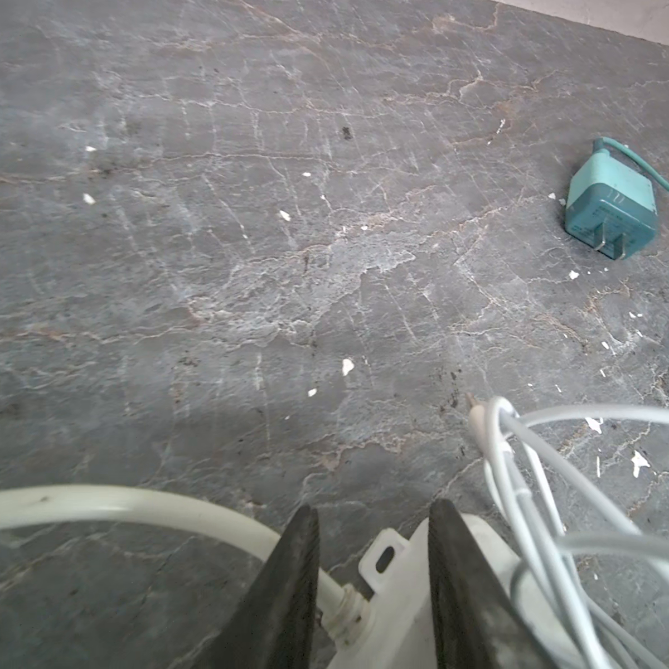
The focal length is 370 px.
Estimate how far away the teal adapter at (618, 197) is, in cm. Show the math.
Physical span ≈ 4.7 cm
Edge pixels: (590, 244), (635, 171)
Span in the image = √((635 - 590)² + (244 - 171)²) = 86 px
Depth = focal length · physical span / span in the image = 370 · 4.7 / 86 = 20.2 cm
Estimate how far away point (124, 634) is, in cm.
9.5
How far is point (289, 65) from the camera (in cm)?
20.9
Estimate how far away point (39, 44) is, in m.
0.166
